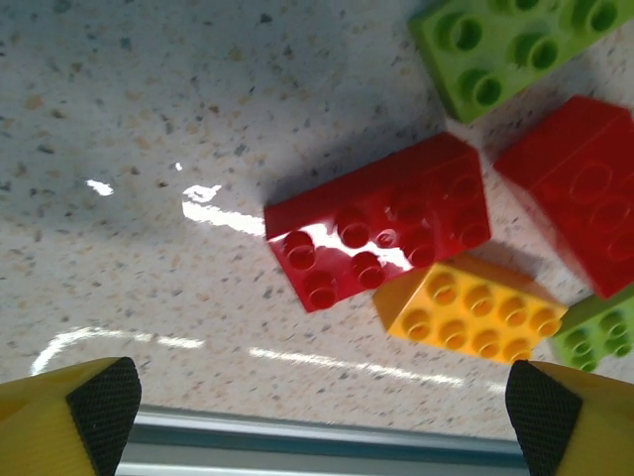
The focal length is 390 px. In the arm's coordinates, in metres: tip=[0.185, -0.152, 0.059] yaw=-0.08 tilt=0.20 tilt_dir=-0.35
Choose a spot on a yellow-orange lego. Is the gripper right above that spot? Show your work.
Yellow-orange lego: pixel (466, 304)
Where the gripper would land: (304, 303)
Error right in the image ≈ 0.055 m
Error up in the image ≈ -0.009 m
Image right, in the arm's axes = (cos(yaw), sin(yaw)) = (cos(-0.08), sin(-0.08)) = (0.997, -0.080)
Image up, in the arm's axes = (-sin(yaw), cos(yaw)) = (0.080, 0.997)
Move = error right × image right + error up × image up = 0.055 × (0.997, -0.080) + (-0.009) × (0.080, 0.997) = (0.054, -0.013) m
Goal = tip + move = (0.185, -0.152) + (0.054, -0.013) = (0.239, -0.165) m
Length of the move = √(0.054² + (-0.013)²) = 0.056 m
Lined up (within 0.02 m)? 0.056 ≥ 0.02, so no
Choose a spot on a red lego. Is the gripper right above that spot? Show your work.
Red lego: pixel (401, 213)
Where the gripper would land: (304, 303)
Error right in the image ≈ 0.029 m
Error up in the image ≈ 0.026 m
Image right, in the arm's axes = (cos(yaw), sin(yaw)) = (cos(-0.08), sin(-0.08)) = (0.997, -0.080)
Image up, in the arm's axes = (-sin(yaw), cos(yaw)) = (0.080, 0.997)
Move = error right × image right + error up × image up = 0.029 × (0.997, -0.080) + 0.026 × (0.080, 0.997) = (0.031, 0.024) m
Goal = tip + move = (0.185, -0.152) + (0.031, 0.024) = (0.216, -0.128) m
Length of the move = √(0.031² + 0.024²) = 0.039 m
Lined up (within 0.02 m)? 0.039 ≥ 0.02, so no
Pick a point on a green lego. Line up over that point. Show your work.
Green lego: pixel (597, 327)
Where the gripper would land: (304, 303)
Error right in the image ≈ 0.128 m
Error up in the image ≈ -0.041 m
Image right, in the arm's axes = (cos(yaw), sin(yaw)) = (cos(-0.08), sin(-0.08)) = (0.997, -0.080)
Image up, in the arm's axes = (-sin(yaw), cos(yaw)) = (0.080, 0.997)
Move = error right × image right + error up × image up = 0.128 × (0.997, -0.080) + (-0.041) × (0.080, 0.997) = (0.124, -0.051) m
Goal = tip + move = (0.185, -0.152) + (0.124, -0.051) = (0.309, -0.203) m
Length of the move = √(0.124² + (-0.051)²) = 0.134 m
Lined up already (within 0.02 m)? 0.134 ≥ 0.02, so no
